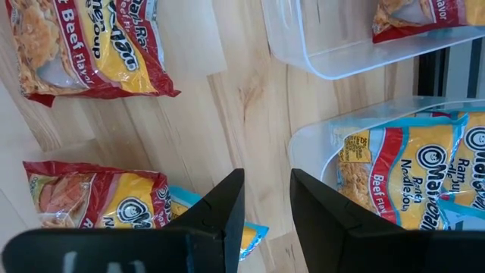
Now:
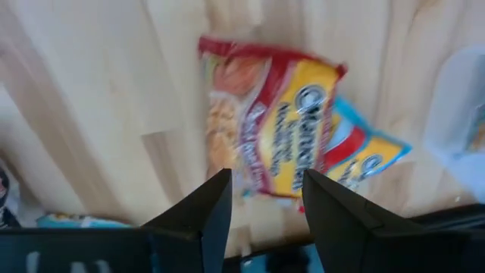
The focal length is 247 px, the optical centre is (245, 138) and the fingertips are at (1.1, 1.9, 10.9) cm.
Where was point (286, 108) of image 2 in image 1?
[111, 220]
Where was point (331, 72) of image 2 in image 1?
[148, 183]
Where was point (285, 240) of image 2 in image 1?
out of view
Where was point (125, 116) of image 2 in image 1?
out of view
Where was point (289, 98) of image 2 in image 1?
[113, 211]
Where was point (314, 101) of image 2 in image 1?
[134, 214]
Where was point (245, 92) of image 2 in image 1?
[76, 209]
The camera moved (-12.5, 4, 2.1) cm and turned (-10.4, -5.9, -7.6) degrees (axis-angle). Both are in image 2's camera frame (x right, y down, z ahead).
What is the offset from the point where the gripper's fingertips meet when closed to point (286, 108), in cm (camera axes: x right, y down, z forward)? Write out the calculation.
Match in image 1: (111, 220)
Lens distortion: small
Without the rotation = (111, 220) rotated by (10.4, 5.9, 7.6) degrees = (140, 155)
Parallax in x = 140 - 286 = -146 px
Pixels from centre = 140 - 245 = -105 px
Depth = (focal length · move right - pixels from centre · move ahead) / parallax = (247 · (-12.5) - (-105) · 2.1) / (-146) = (-3087.5 - (-220.5)) / (-146) = -2867 / (-146) = 19.6 cm
Right of the camera = (x - centre x) · depth / focal length = (286 - 245) · 19.6 / 247 = 3.3 cm
Down from the camera = (y - centre y) · depth / focal length = (108 - 138) · 19.6 / 247 = -2.4 cm
Offset = (right, down, depth) - fingertips = (3.3, -2.4, 19.6) - (1.1, 1.9, 10.9) = (2.2, -4.3, 8.7) cm
Between the fingers? no
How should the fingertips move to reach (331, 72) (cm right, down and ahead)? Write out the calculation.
Match in image 1: (148, 183)
Lens distortion: small
Without the rotation = (148, 183) rotated by (10.4, 5.9, 7.6) degrees = (175, 126)
Parallax in x = 175 - 331 = -156 px
Pixels from centre = 175 - 245 = -70 px
Depth = (focal length · move right - pixels from centre · move ahead) / parallax = (247 · (-12.5) - (-70) · 2.1) / (-156) = (-3087.5 - (-147)) / (-156) = -2940.5 / (-156) = 18.8 cm
Right of the camera = (x - centre x) · depth / focal length = (331 - 245) · 18.8 / 247 = 6.5 cm
Down from the camera = (y - centre y) · depth / focal length = (72 - 138) · 18.8 / 247 = -5.0 cm
Offset = (right, down, depth) - fingertips = (6.5, -5.0, 18.8) - (1.1, 1.9, 10.9) = (5.4, -6.9, 7.9) cm
Between the fingers? no
